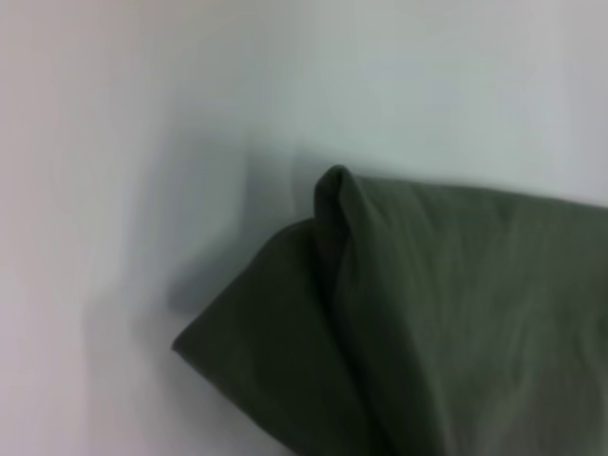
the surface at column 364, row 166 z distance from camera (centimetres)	26.2
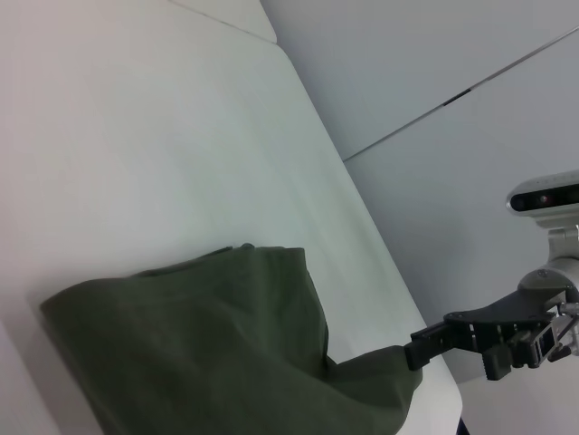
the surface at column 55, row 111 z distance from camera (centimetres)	35.1
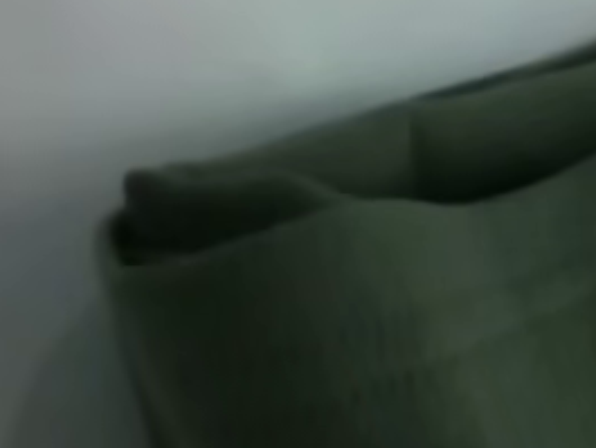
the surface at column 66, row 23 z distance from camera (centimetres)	19.1
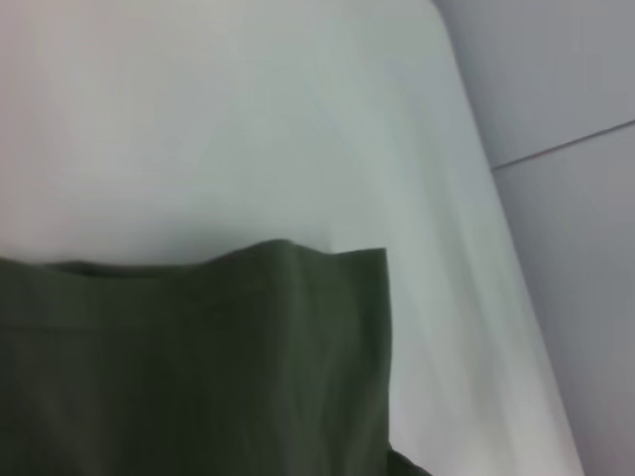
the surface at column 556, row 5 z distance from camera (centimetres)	75.6
